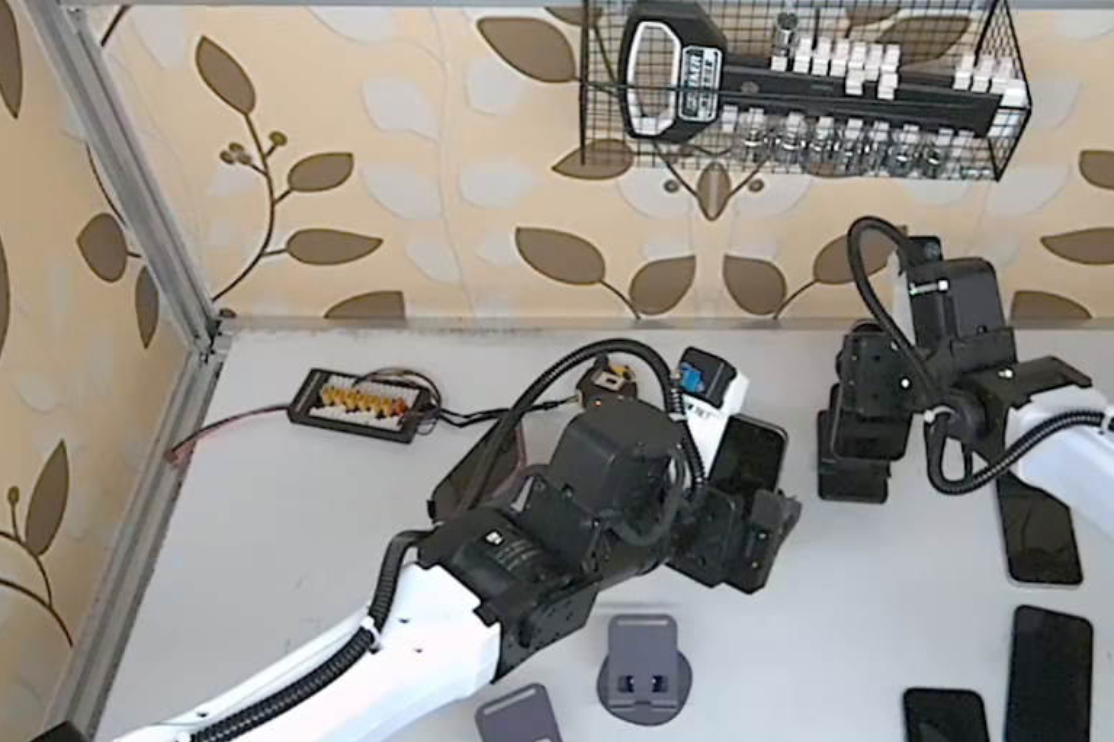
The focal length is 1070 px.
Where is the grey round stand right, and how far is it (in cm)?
(644, 678), 90.2 cm
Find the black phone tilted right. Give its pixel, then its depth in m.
(1047, 680), 0.931 m
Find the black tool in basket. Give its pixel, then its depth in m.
(680, 77), 0.859 m
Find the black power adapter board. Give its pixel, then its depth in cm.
(389, 402), 113.5 cm
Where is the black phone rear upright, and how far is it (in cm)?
(843, 400), 92.1 cm
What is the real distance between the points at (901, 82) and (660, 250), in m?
0.406
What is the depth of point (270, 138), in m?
1.084
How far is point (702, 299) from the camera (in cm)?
124.7
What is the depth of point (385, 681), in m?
0.500
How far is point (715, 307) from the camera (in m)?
1.252
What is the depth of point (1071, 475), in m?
0.653
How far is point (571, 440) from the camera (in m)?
0.590
